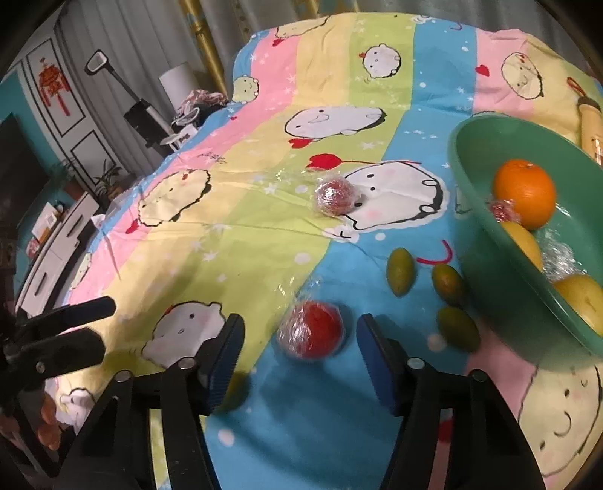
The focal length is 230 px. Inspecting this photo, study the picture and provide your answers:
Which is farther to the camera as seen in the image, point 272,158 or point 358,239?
point 272,158

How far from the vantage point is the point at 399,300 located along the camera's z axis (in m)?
0.135

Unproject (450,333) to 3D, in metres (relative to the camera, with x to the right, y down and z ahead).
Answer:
(0.085, 0.042, 0.106)

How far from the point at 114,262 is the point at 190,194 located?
15.1 centimetres

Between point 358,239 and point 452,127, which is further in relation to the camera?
point 452,127

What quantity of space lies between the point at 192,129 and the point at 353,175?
55.9 centimetres

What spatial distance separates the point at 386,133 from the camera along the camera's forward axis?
0.259 meters

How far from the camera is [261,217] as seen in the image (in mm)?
216

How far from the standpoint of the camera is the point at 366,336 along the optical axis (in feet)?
0.328

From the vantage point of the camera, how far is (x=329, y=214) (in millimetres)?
189

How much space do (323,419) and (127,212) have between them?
42.2 centimetres

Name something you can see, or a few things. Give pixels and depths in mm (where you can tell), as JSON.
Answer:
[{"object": "tilted green bowl", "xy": [464, 181], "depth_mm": 83}, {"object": "white cabinet", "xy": [57, 241]}]

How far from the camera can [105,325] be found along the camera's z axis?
189 millimetres

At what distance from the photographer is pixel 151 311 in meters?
0.183

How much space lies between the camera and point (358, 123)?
29.3 cm

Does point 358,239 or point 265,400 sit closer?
point 265,400

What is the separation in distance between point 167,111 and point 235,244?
1428 mm

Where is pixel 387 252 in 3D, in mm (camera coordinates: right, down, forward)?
(62, -4, 156)
